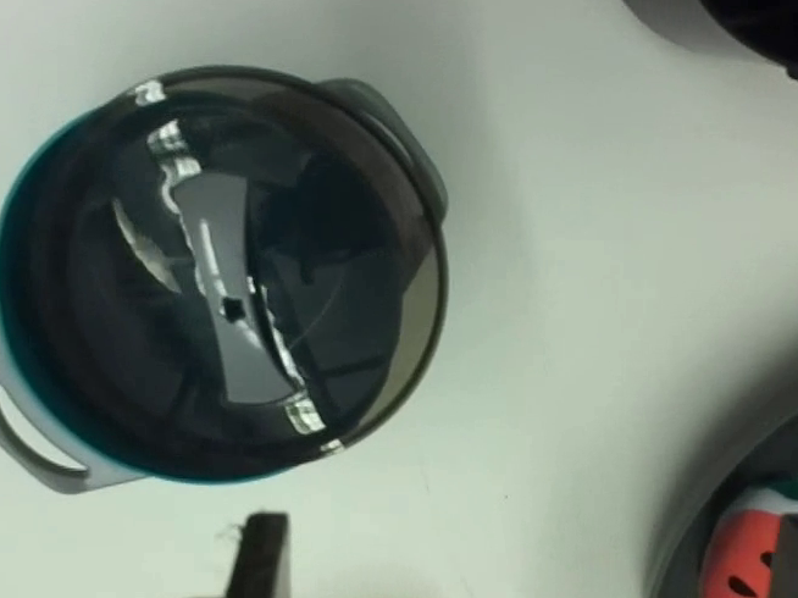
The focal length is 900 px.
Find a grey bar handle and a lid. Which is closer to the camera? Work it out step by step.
Grey bar handle: pixel (103, 472), depth: about 27.1 cm
Lid: pixel (222, 269), depth: about 22.8 cm
Compare the depths: 22.8 < 27.1
Closer: lid
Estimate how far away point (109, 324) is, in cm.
24.9
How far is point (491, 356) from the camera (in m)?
0.346
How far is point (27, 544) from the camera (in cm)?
37.6
